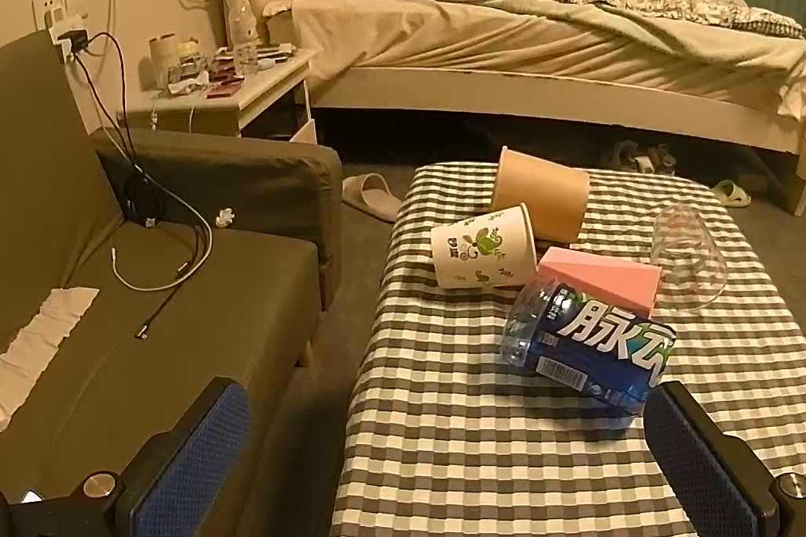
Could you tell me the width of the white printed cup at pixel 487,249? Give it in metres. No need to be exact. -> 0.06 metres
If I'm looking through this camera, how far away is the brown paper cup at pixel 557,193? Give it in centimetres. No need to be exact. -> 43 centimetres
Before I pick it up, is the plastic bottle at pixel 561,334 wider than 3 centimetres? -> yep
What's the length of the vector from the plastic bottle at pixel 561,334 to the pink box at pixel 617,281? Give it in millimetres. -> 78 millimetres
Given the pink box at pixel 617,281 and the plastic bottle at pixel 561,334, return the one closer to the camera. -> the plastic bottle
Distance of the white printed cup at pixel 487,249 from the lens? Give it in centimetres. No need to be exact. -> 37 centimetres
